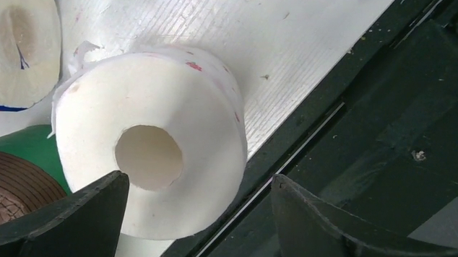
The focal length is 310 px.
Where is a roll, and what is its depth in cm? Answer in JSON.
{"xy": [149, 112], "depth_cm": 15.5}
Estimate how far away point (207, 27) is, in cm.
25.6
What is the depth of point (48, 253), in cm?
7.8
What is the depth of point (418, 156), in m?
0.272
